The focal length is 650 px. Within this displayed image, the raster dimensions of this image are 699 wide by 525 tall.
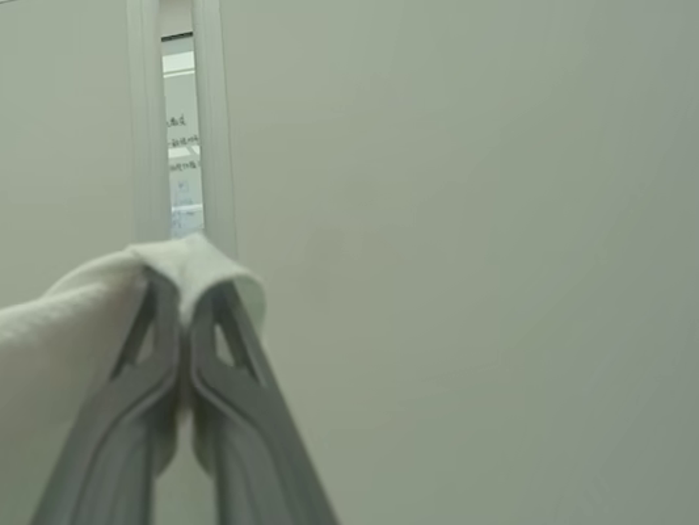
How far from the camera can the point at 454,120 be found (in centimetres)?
63.6

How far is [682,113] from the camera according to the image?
641 millimetres

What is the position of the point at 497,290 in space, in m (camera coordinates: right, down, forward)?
(0.123, 0.024, 0.629)

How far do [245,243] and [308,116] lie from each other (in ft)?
0.448

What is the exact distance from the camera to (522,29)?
639 millimetres

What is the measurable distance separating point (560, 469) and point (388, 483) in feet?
0.460

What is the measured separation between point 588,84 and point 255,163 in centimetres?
29.9

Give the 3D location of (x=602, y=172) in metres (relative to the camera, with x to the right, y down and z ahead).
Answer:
(0.211, -0.080, 0.640)

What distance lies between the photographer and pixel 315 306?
0.604 metres

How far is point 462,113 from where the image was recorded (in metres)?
0.636

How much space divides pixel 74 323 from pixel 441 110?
56.6 centimetres

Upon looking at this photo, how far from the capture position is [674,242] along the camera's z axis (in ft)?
2.095

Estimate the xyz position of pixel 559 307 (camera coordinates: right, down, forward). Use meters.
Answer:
(0.172, 0.037, 0.631)

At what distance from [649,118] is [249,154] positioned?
1.129ft

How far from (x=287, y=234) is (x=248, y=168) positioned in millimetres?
72

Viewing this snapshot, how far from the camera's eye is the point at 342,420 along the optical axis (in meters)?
0.606

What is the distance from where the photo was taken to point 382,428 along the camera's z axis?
2.012ft

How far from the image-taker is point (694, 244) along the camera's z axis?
25.15 inches
